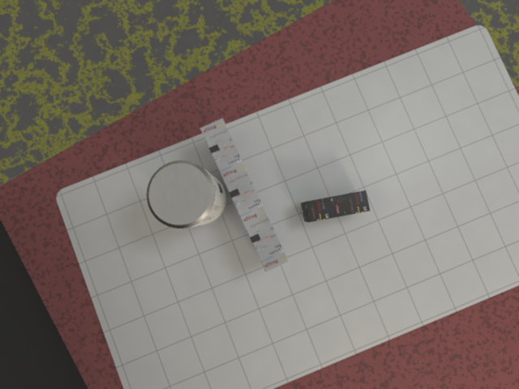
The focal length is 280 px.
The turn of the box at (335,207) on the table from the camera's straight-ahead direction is 79 degrees.
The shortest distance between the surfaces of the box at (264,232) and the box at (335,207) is 4.6 centimeters.
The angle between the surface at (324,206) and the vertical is 90 degrees.
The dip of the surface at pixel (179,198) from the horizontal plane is 0 degrees.
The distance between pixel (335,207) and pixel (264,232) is 10.1 centimeters.
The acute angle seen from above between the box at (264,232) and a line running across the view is 65 degrees.
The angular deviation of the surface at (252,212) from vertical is 90 degrees.
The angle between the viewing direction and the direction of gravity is 4 degrees.
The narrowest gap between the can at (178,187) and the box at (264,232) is 0.8 centimeters.
